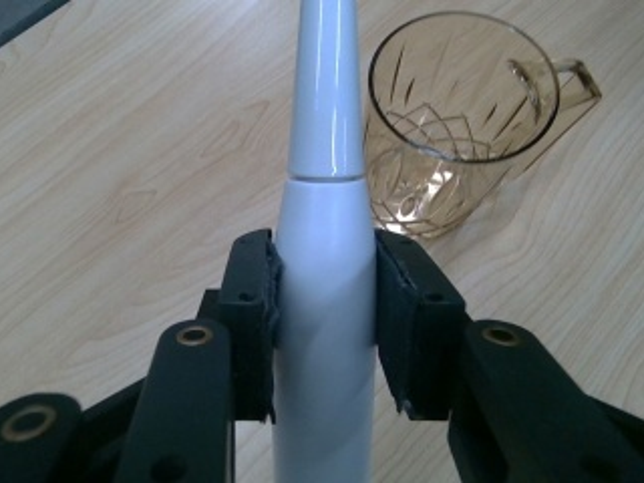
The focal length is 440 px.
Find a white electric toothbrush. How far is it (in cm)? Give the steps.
Location: (323, 238)
Endpoints: (276, 241), (373, 242)
Apparent size = √((373 − 276)² + (242 − 241)²) = 97 px
Actual size ≈ 2.1 cm
Depth = focal length × actual size / apparent size = 440 × 2.1 / 97 = 9.5 cm
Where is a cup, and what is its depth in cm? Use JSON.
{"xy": [473, 99], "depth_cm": 23.0}
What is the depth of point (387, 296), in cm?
9.0
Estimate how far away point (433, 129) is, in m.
0.265
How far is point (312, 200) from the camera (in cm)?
9.0
